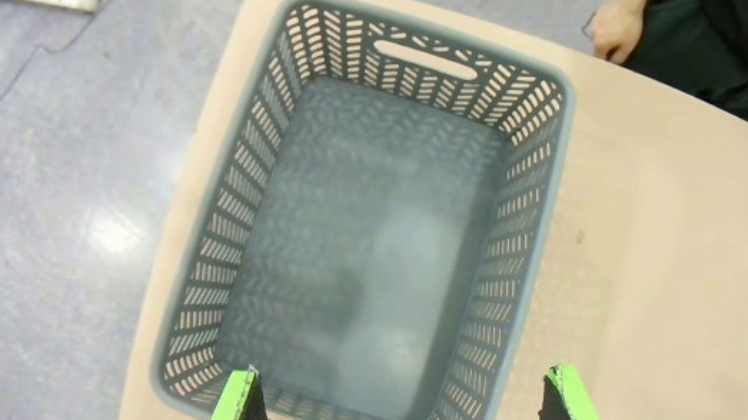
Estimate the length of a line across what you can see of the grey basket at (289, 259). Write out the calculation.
True size ≈ 22.6 cm
Edge pixels: (209, 190), (531, 291)
Apparent size = sqrt((531 - 209)^2 + (291 - 190)^2) = 337 px
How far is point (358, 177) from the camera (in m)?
0.46
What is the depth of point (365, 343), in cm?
44.0
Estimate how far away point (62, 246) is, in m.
1.27
